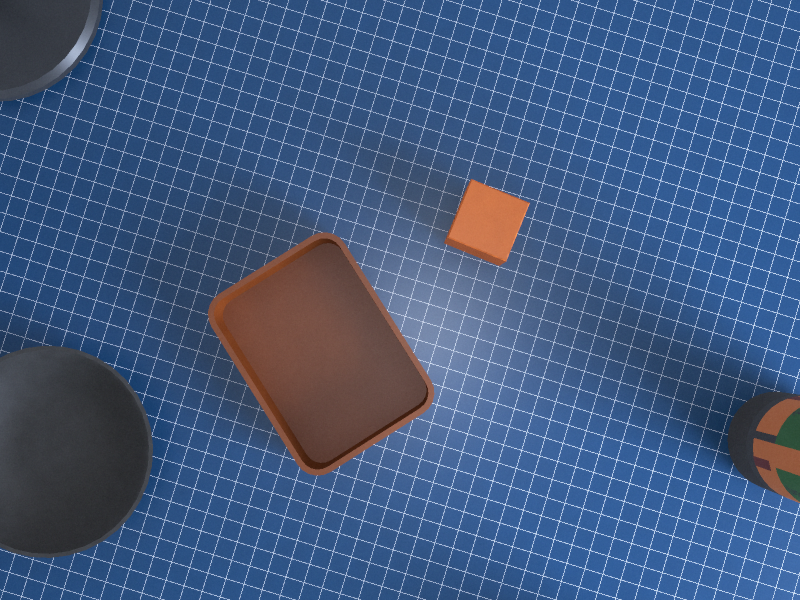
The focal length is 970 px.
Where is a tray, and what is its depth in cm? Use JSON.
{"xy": [321, 353], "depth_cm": 74.8}
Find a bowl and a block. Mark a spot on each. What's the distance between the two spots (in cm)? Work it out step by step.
Bowl: pixel (67, 451), depth ≈ 74.2 cm
Block: pixel (486, 223), depth ≈ 70.9 cm
Offset in the image plane ≈ 36.3 cm
Depth offset = 74.2 - 70.9 = 3.3 cm
Total distance = √(offset in the image plane² + depth offset²) = √(36.3² + 3.3²) = 36.4 cm
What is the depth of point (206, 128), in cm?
75.7
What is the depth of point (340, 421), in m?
0.746
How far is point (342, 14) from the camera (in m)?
0.761
